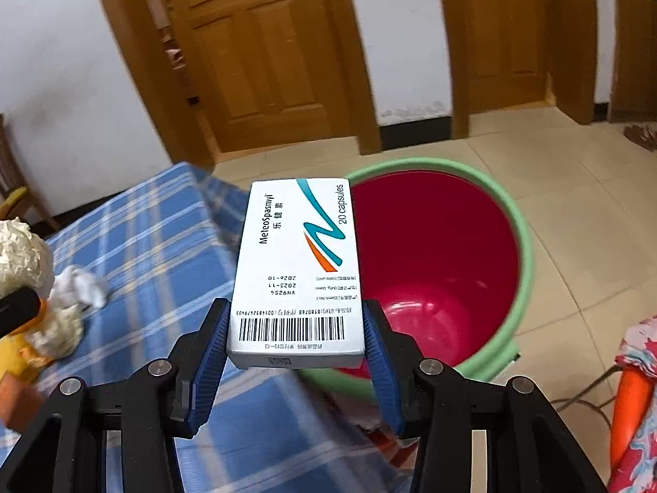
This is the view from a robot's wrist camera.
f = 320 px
Tell me the distance from the viewpoint to the white medicine box.
a: 24.4 cm b: 11.3 cm c: 5.2 cm d: 2.4 cm
Answer:
b: 11.3 cm
What gripper opening do I need for the white medicine box?
a: 4.7 cm b: 2.3 cm c: 1.1 cm d: 10.0 cm
Answer:
a: 4.7 cm
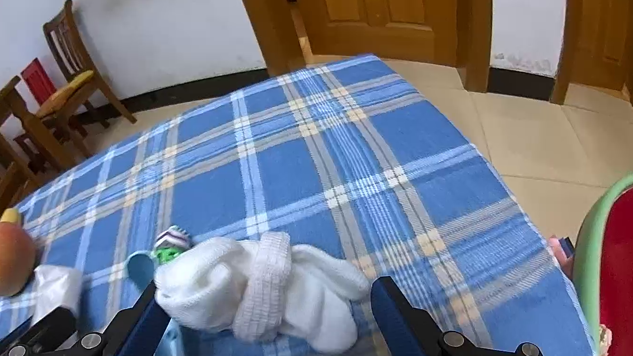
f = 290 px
Tell me the distance from the viewpoint to the wadded white cloth at pixel (x=262, y=288).
a: 21.1 cm b: 5.0 cm c: 43.5 cm d: 10.3 cm
Answer:
d: 10.3 cm
What gripper opening do I need for the wadded white cloth at pixel (x=262, y=288)?
a: 2.9 cm b: 4.3 cm
Answer:
b: 4.3 cm
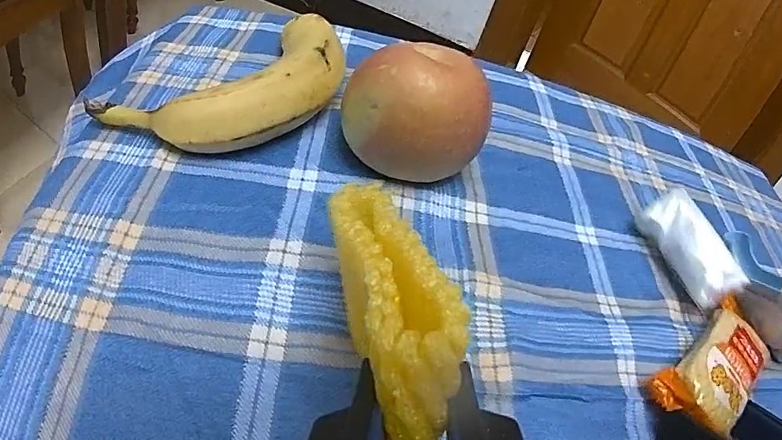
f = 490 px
Tell me the distance from the viewpoint to the round reddish fruit.
a: 75.5 cm b: 19.5 cm c: 148.4 cm d: 38.4 cm
Answer:
b: 19.5 cm
What gripper opening do I need for the round reddish fruit?
a: 3.4 cm b: 26.8 cm c: 13.4 cm d: 6.7 cm
Answer:
d: 6.7 cm
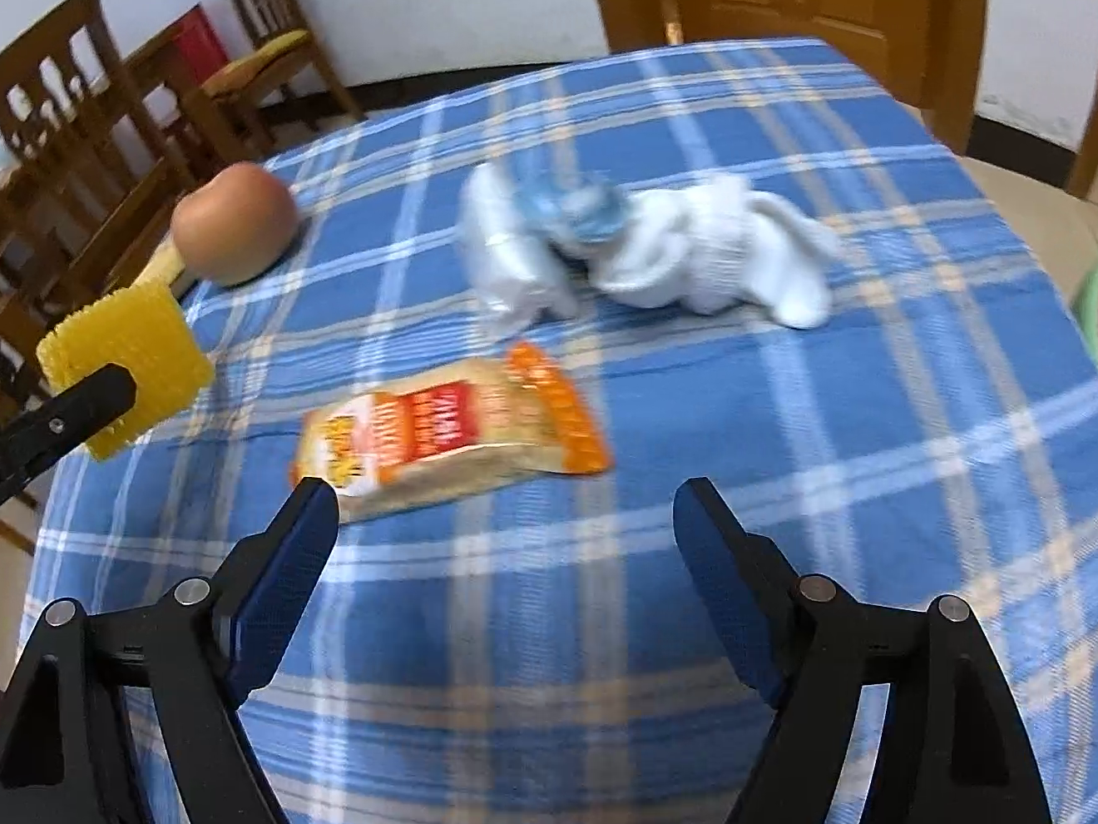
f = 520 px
Tell me the distance from the viewpoint to the orange snack wrapper.
a: 14.9 cm b: 4.8 cm c: 8.5 cm d: 26.1 cm
Answer:
a: 14.9 cm
What gripper opening do I need for the orange snack wrapper?
a: 2.0 cm b: 4.1 cm
Answer:
b: 4.1 cm
